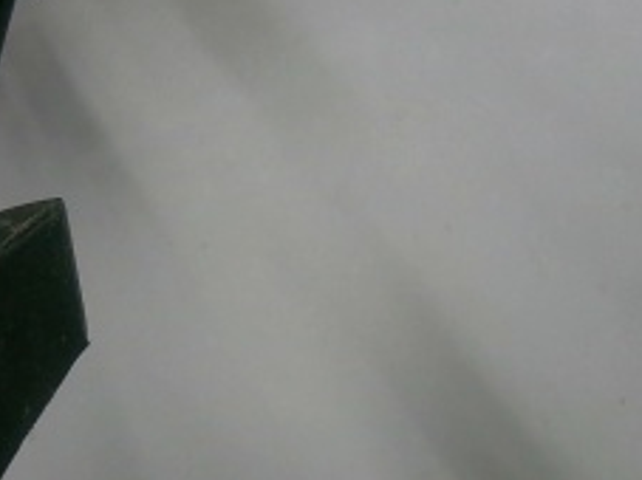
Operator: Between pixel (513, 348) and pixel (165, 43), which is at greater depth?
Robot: It would be pixel (165, 43).
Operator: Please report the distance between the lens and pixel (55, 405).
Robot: 182 mm from the camera.
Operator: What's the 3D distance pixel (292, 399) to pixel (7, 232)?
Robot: Straight line: 109 mm.
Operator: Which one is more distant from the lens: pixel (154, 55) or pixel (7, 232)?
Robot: Pixel (154, 55) is farther.
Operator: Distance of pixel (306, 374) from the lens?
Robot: Pixel (306, 374) sits about 172 mm away.
